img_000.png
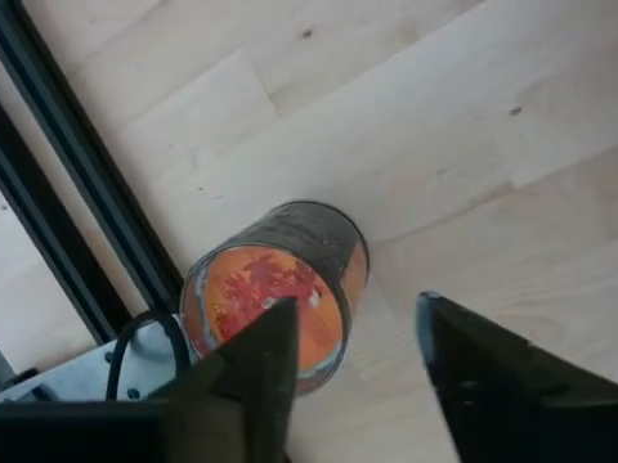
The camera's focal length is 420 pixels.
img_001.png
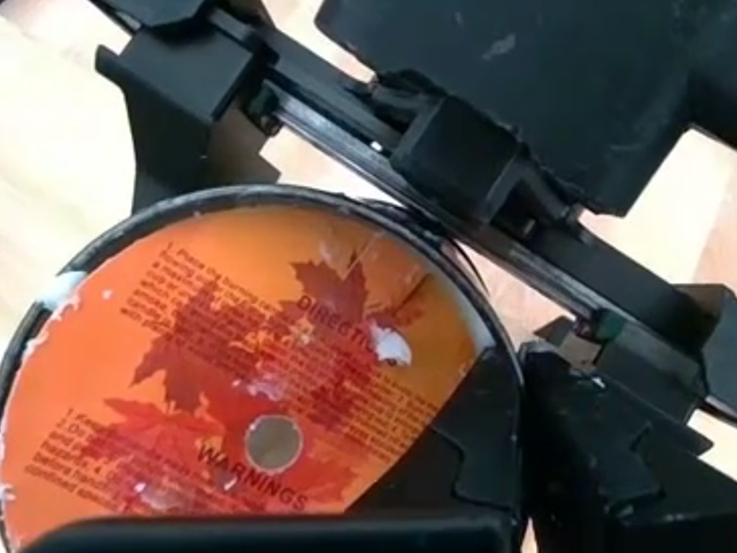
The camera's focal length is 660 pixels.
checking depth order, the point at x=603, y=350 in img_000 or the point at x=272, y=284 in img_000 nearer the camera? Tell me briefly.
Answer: The point at x=272, y=284 in img_000.
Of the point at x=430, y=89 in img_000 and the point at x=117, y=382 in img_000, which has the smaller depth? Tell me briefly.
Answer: That's the point at x=430, y=89 in img_000.
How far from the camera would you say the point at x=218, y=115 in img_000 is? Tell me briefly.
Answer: Approximately 9.5 inches.
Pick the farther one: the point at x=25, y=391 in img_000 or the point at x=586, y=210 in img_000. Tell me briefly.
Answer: The point at x=25, y=391 in img_000.
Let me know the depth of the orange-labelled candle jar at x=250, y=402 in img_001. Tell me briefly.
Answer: 3.9 inches from the camera.
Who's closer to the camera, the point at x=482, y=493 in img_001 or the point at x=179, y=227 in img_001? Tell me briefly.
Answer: That's the point at x=482, y=493 in img_001.
